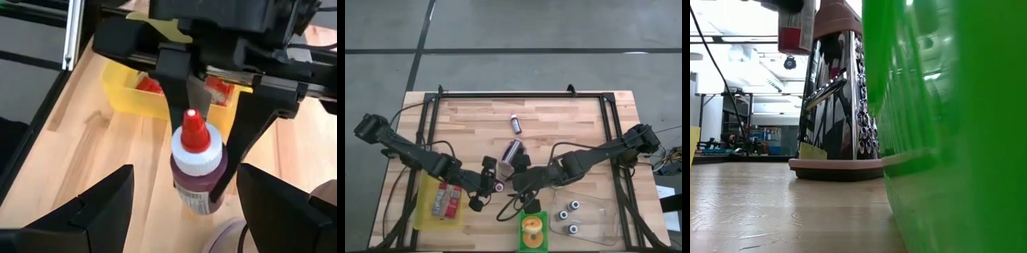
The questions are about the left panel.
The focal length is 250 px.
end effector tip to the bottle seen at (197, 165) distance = 1.9 cm
